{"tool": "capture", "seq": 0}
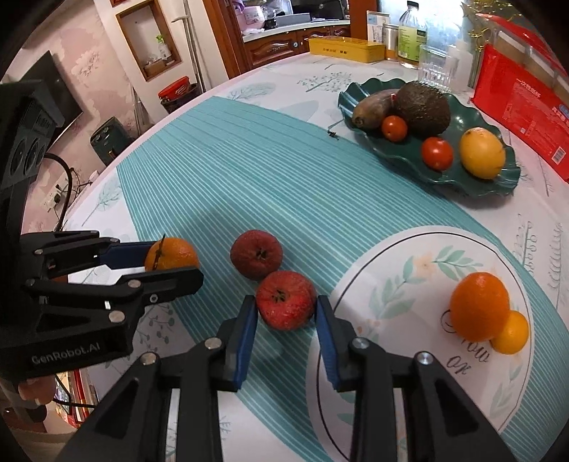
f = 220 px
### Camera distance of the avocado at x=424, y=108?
15.6 cm.

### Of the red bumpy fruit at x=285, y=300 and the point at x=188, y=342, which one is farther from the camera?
The point at x=188, y=342.

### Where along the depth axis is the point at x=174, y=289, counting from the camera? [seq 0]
10.8 cm.

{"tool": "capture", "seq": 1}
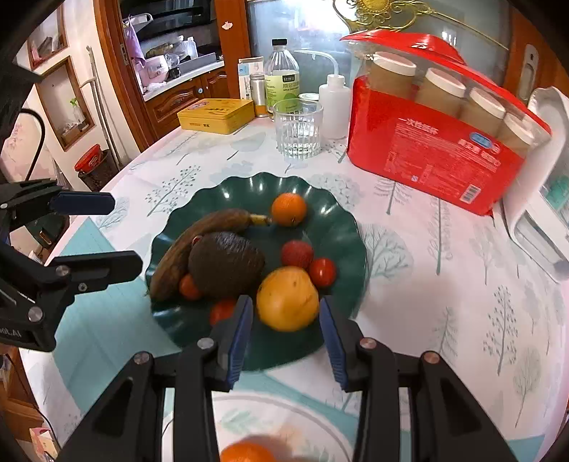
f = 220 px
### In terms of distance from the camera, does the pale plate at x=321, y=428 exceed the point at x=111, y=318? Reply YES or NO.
NO.

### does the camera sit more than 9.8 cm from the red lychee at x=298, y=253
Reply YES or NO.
YES.

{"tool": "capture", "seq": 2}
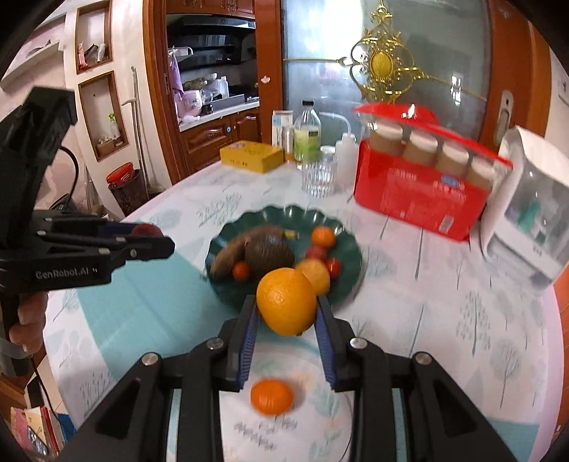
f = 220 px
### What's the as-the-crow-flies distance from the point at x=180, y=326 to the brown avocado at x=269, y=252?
16.9 cm.

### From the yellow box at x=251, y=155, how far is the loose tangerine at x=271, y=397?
56.9 cm.

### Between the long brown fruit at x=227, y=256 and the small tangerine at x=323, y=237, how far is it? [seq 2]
15.3 cm.

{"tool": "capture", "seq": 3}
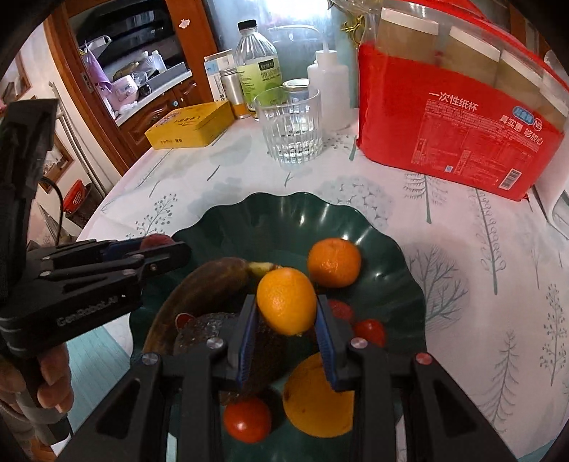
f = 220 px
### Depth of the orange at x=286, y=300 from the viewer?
10.1 cm.

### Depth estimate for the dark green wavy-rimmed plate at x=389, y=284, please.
15.0 cm.

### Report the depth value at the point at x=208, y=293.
15.4 cm.

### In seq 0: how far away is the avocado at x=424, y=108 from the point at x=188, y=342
28.6 cm.

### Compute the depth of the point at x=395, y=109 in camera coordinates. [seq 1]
22.2 cm.

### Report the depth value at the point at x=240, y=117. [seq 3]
39.8 cm.

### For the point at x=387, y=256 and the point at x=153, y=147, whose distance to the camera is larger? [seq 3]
The point at x=153, y=147.

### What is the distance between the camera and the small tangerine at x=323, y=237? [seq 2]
34.9 cm.

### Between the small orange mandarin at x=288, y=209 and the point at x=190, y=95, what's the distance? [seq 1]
144.1 cm.

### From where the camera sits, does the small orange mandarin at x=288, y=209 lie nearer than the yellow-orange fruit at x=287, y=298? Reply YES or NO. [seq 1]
NO.

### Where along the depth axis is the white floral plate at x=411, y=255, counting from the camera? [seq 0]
14.0 cm.

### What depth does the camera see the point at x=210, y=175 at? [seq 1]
35.0 cm.

